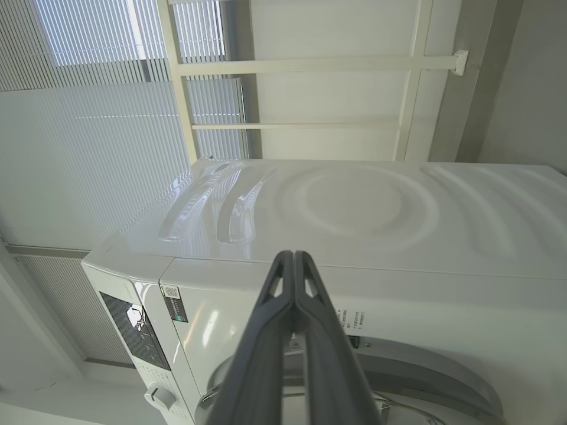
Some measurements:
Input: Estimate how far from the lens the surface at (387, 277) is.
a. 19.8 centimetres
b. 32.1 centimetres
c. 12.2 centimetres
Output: b
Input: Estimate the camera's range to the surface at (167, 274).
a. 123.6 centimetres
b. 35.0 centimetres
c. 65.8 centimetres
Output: b
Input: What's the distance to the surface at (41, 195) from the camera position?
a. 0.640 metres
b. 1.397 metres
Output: b
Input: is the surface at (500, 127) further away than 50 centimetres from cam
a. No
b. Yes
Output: b
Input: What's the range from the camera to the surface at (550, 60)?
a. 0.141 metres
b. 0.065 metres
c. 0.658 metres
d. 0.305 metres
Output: c
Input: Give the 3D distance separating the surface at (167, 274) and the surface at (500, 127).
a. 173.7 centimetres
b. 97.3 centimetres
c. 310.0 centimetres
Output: b
